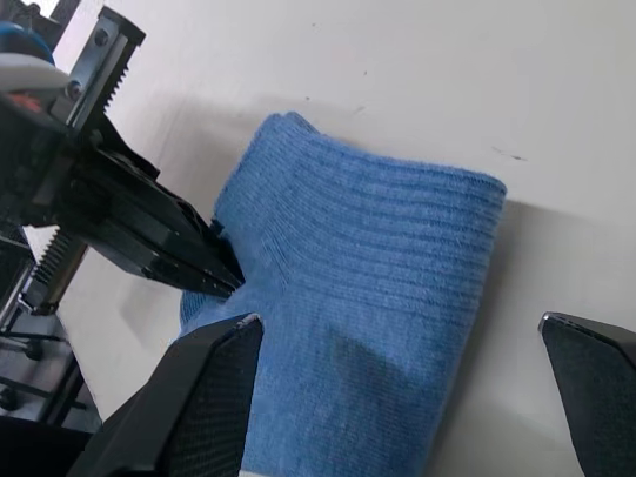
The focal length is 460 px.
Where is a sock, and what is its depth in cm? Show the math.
Position in the image: (367, 283)
Endpoints: (272, 476), (379, 157)
Apparent size = √((379 - 272)² + (476 - 157)²) = 336 px
Physical size ≈ 8.5 cm
Distance from the camera = focal length · physical size / apparent size = 460 · 8.5 / 336 = 11.6 cm
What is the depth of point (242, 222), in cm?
15.7
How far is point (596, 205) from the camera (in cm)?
10.3
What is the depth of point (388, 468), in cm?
10.1
